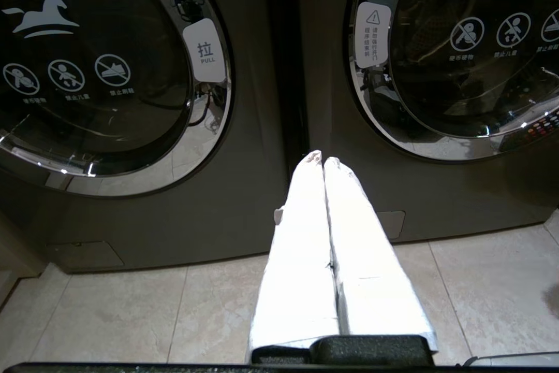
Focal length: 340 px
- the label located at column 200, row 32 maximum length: 9.4 cm.
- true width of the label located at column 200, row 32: 5.3 cm.
